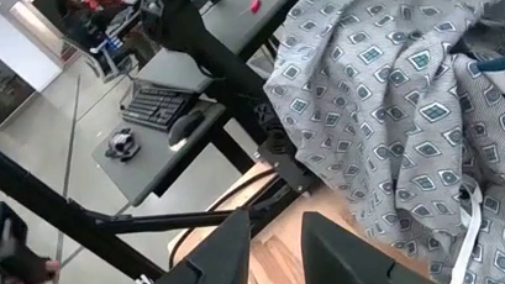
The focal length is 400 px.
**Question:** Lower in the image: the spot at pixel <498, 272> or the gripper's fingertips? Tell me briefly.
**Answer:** The spot at pixel <498, 272> is lower in the image.

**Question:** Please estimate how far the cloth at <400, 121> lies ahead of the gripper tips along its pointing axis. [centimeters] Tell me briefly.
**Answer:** Still 28.4 cm.

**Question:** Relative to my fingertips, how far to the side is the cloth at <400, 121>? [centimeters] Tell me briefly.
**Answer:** Just about 14.9 cm right.

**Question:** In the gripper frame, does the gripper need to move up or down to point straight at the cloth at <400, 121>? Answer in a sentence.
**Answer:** Go down.

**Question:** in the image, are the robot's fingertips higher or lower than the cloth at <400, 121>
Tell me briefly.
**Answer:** In the image, the robot's fingertips appear lower than the cloth at <400, 121>.

